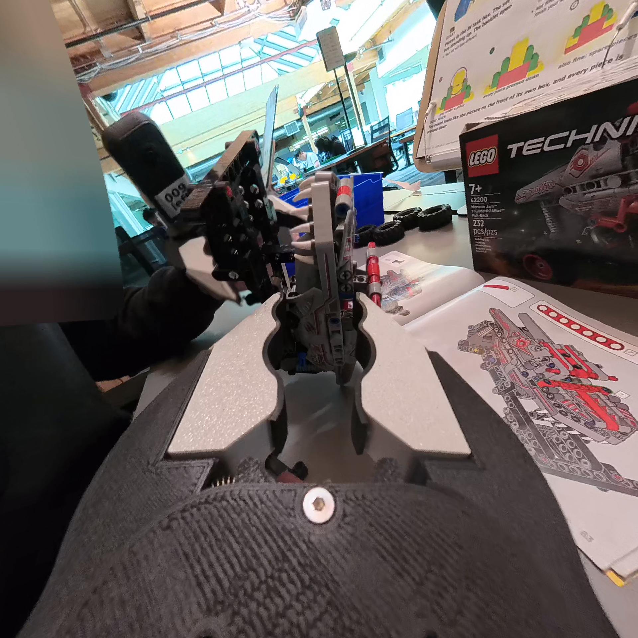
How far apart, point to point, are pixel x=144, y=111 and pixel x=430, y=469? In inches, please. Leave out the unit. 274
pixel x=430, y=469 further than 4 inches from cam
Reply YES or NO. NO
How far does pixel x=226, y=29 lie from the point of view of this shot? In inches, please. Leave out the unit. 161
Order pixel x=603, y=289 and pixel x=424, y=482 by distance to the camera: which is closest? pixel x=424, y=482
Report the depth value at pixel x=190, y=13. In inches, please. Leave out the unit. 153
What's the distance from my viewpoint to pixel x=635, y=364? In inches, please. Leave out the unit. 6
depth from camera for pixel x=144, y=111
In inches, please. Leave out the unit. 193
